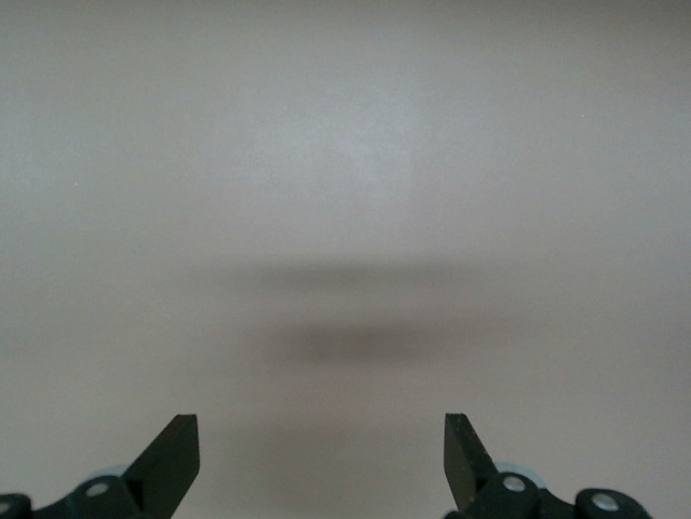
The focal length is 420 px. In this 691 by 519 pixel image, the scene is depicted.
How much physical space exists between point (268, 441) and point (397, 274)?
0.26 meters

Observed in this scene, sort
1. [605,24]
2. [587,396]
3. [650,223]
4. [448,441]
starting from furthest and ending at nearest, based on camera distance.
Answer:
1. [587,396]
2. [650,223]
3. [605,24]
4. [448,441]

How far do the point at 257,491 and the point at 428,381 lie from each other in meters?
0.26

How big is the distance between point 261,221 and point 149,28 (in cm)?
23.6

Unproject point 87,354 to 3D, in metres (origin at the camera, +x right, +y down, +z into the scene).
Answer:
(-0.316, 0.109, 0.503)

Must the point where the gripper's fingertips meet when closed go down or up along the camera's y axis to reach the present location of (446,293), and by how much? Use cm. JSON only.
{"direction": "up", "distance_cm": 2.9}

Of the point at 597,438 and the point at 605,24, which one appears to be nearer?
the point at 605,24

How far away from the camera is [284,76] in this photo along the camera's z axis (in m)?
0.45

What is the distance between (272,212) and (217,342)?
0.17 meters

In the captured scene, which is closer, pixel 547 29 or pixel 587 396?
pixel 547 29

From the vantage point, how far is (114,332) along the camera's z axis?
49.8cm

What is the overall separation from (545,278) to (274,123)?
0.35 meters

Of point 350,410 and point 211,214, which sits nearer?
point 211,214

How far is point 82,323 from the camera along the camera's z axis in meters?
0.50

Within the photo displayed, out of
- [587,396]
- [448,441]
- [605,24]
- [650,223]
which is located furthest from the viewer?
[587,396]

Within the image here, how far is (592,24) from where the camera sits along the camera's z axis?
435 millimetres

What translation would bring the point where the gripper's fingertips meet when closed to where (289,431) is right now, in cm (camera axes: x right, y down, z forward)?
(-6.2, 14.3, 34.8)

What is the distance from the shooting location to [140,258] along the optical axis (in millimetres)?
484

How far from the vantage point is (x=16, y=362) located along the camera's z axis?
507mm

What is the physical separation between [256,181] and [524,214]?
0.990 feet

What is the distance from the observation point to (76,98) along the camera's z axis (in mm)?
459

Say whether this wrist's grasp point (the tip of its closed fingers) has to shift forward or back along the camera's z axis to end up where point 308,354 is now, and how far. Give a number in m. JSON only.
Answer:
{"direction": "forward", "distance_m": 0.332}

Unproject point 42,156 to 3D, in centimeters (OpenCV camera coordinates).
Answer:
(-34.6, -12.2, 46.9)

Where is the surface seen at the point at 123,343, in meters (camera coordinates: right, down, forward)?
(-0.271, 0.095, 0.500)

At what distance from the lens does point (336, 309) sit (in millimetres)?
488

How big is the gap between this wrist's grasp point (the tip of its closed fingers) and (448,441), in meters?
0.05

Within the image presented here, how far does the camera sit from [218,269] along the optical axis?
0.48m
